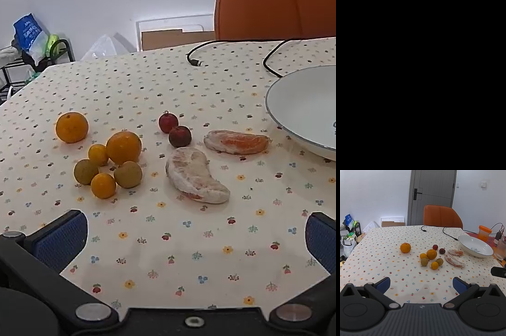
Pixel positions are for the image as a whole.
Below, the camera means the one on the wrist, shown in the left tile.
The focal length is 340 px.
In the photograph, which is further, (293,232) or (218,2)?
(218,2)

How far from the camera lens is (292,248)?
252 millimetres

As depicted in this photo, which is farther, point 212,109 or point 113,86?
point 113,86

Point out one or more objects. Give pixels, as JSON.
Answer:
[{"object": "black cable", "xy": [265, 62]}]

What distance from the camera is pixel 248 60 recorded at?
56.9cm

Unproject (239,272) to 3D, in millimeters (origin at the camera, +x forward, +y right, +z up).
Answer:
(245, 52, -80)

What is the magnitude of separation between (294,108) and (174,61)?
304 mm

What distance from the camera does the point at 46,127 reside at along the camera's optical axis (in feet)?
1.625

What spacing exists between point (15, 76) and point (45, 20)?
490mm

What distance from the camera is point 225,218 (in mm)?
293

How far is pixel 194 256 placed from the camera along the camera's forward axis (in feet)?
0.872

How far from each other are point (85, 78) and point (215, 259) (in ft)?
1.601

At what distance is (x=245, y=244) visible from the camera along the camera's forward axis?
0.265m

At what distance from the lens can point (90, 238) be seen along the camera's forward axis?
0.974ft

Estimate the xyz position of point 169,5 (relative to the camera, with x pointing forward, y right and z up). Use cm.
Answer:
(176.0, -0.4, 90.1)

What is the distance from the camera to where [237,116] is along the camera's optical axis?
16.61 inches

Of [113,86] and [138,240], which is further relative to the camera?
[113,86]

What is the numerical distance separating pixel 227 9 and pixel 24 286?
728 millimetres
